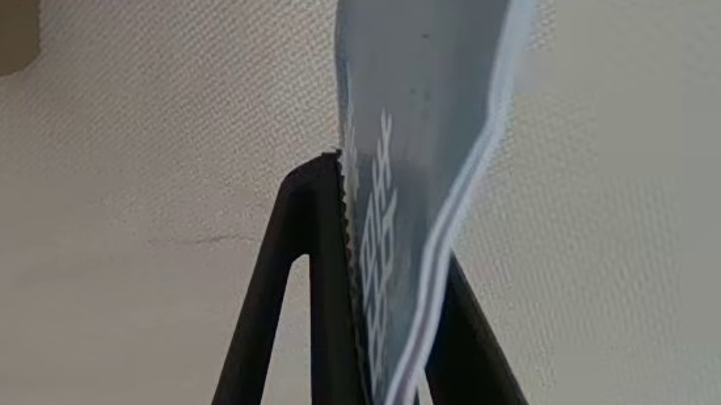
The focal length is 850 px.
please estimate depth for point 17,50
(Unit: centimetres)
19.7

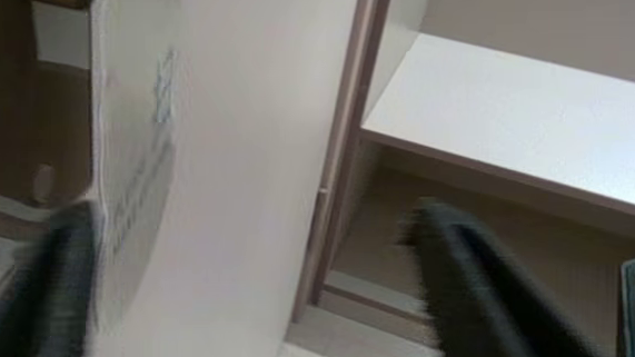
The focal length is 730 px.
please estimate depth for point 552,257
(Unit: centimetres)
160.2

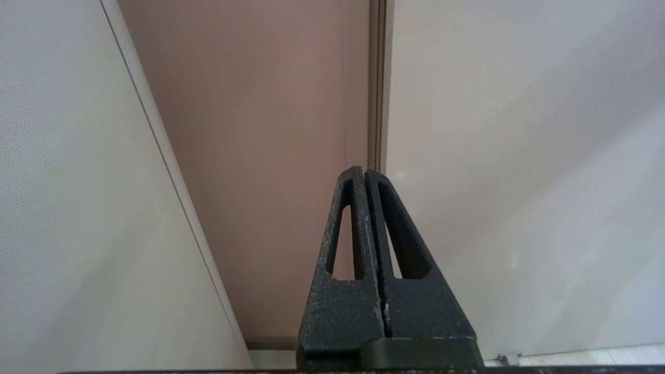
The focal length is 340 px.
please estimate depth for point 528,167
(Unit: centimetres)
48.4

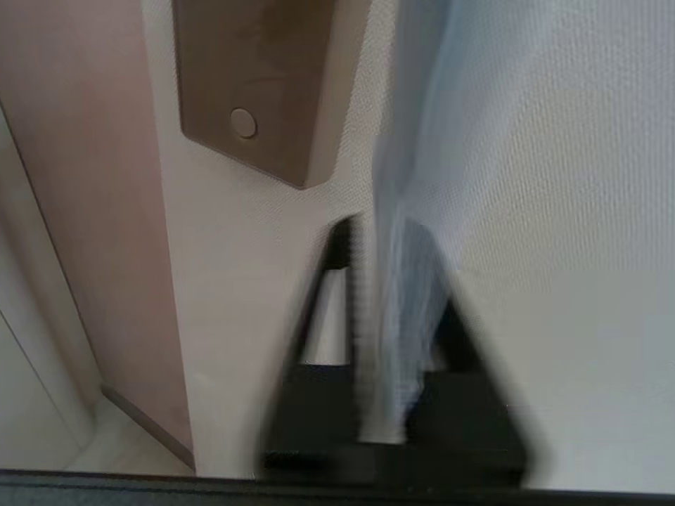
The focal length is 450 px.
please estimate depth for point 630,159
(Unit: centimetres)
15.2

